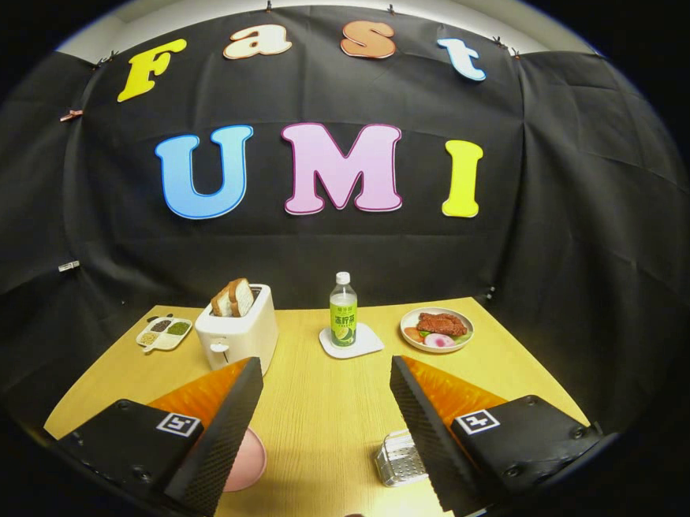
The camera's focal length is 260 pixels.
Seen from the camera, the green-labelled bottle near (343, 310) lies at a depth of 21.4in.
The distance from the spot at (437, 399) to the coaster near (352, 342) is 20.4in.
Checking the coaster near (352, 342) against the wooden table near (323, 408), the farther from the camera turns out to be the coaster.
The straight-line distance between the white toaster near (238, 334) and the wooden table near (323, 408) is 8.9in.
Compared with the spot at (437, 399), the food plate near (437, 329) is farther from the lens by 19.7in.
